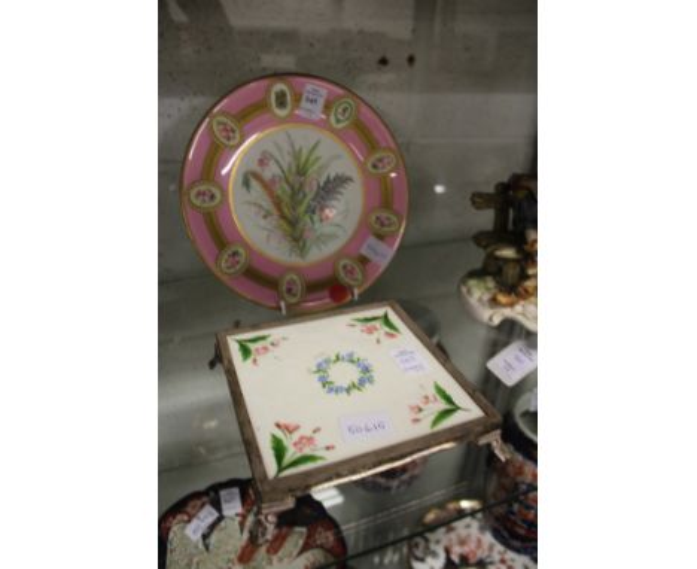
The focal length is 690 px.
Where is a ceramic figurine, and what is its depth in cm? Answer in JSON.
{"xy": [507, 256], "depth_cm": 73.0}
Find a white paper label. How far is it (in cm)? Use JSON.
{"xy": [365, 426], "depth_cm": 55.3}
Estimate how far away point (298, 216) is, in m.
0.699
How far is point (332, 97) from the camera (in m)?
0.672
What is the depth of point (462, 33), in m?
0.773
